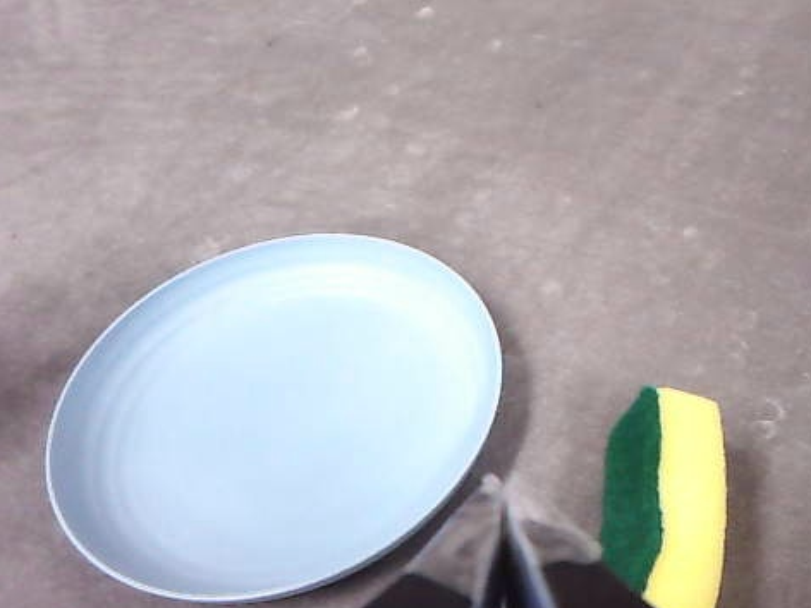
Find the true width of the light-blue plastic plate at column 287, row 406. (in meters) 0.192 m
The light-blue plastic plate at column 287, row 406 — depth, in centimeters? 35.9 cm
